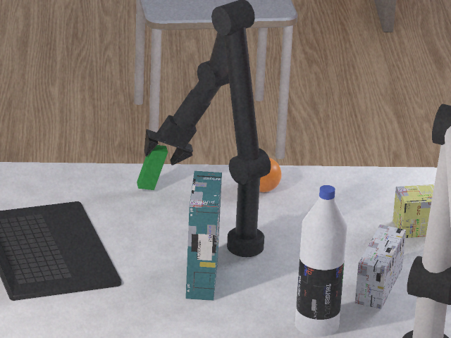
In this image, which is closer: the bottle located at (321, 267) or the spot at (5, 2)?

the bottle located at (321, 267)

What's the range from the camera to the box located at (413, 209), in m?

4.28m

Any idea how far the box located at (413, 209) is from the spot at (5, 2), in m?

2.89m

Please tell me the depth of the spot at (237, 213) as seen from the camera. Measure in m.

4.19m

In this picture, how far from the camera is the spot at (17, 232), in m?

4.24m

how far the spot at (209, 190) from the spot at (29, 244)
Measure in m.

0.44m

